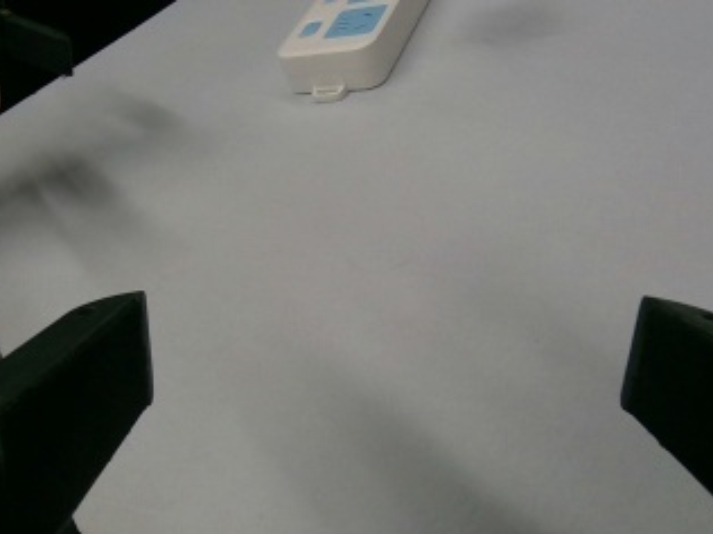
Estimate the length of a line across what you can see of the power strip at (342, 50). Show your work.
Real size: about 7.7 cm
Opposite edges: (278, 50), (400, 50)
Size in pixels = 400 - 278 = 122 px
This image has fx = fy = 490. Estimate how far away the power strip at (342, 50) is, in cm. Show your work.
Distance from the camera = focal length * real size / size in pixels = 490 * 7.7 / 122 = 30.9 cm
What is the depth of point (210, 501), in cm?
17.4
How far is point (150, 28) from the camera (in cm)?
52.2
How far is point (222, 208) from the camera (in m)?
0.279
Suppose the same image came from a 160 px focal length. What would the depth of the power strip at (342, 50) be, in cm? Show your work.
Distance from the camera = focal length * real size / size in pixels = 160 * 7.7 / 122 = 10.1 cm
